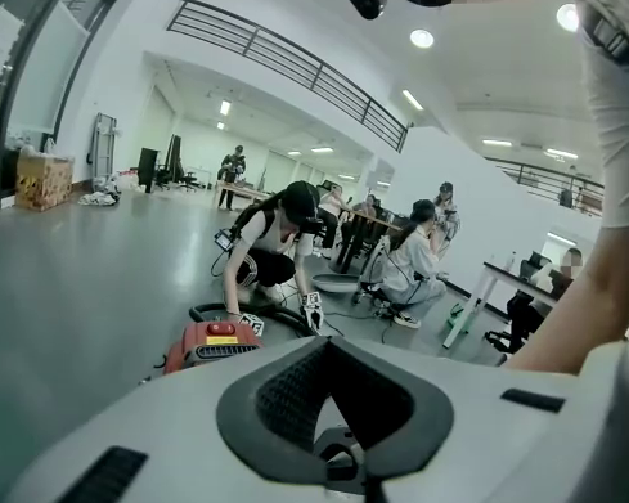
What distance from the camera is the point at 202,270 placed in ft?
4.699

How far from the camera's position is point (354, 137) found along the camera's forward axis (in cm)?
436.5

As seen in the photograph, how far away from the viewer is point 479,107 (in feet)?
15.361

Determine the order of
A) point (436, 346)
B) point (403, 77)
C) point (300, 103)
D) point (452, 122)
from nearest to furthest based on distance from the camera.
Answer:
point (436, 346)
point (300, 103)
point (403, 77)
point (452, 122)

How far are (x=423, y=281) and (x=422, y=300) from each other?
0.201 metres

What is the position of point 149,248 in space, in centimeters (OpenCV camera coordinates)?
(-140.3, -1.3, 139.8)

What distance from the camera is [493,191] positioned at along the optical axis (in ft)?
10.283

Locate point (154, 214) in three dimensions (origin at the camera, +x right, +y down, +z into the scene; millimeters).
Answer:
(-2239, -503, 2298)

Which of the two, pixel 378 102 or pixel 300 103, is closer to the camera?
pixel 300 103

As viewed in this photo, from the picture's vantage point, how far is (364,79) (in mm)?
4079

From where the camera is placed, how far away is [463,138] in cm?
651.2

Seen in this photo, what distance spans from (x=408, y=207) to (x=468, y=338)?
3.879 m

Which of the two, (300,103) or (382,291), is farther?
(300,103)

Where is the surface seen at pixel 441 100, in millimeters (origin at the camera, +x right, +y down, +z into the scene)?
(4630, -5575, 5186)

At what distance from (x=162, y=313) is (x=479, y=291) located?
2.155 m

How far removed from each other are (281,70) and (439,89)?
5703 millimetres

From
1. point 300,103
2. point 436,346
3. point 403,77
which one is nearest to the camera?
point 436,346

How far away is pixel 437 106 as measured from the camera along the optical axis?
5.298 m

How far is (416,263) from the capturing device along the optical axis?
1375 mm

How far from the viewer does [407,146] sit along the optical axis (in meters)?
4.928

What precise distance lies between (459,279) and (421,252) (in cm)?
331.2

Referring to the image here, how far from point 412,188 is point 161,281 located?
215.25 inches

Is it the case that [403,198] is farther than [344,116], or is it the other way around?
[403,198]
